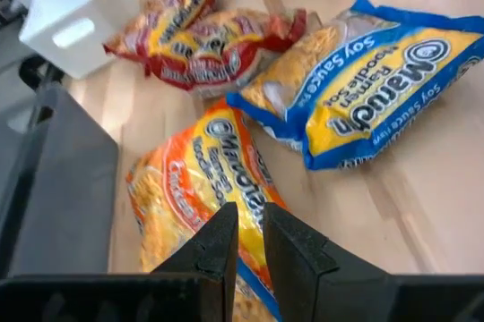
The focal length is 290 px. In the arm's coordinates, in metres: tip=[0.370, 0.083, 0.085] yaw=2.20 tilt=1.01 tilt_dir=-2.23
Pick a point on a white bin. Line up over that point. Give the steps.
White bin: pixel (69, 27)
Where the gripper would land: (302, 271)
Offset right in the picture ≈ -0.221 m
Offset up in the picture ≈ 0.294 m
Picture right, in the arm's axes = (cos(yaw), sin(yaw)) = (cos(2.20), sin(2.20)) = (-0.589, 0.808)
Picture up, in the arm's axes = (-sin(yaw), cos(yaw)) = (-0.808, -0.589)
Move = offset right × picture right + offset up × picture up = -0.221 × (-0.589, 0.808) + 0.294 × (-0.808, -0.589) = (-0.107, -0.352) m
Target = tip + move = (0.370, 0.083) + (-0.107, -0.352) = (0.263, -0.269) m
Distance to move = √((-0.107)² + (-0.352)²) = 0.368 m
Already lined up (within 0.02 m)? 0.368 ≥ 0.02, so no
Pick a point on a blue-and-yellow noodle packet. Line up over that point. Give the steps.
Blue-and-yellow noodle packet: pixel (341, 93)
Where the gripper would land: (302, 271)
Offset right in the picture ≈ 0.050 m
Offset up in the picture ≈ 0.105 m
Picture right, in the arm's axes = (cos(yaw), sin(yaw)) = (cos(2.20), sin(2.20)) = (-0.589, 0.808)
Picture up, in the arm's axes = (-sin(yaw), cos(yaw)) = (-0.808, -0.589)
Move = offset right × picture right + offset up × picture up = 0.050 × (-0.589, 0.808) + 0.105 × (-0.808, -0.589) = (-0.114, -0.021) m
Target = tip + move = (0.370, 0.083) + (-0.114, -0.021) = (0.256, 0.062) m
Distance to move = √((-0.114)² + (-0.021)²) = 0.116 m
Already lined up (within 0.02 m)? 0.116 ≥ 0.02, so no
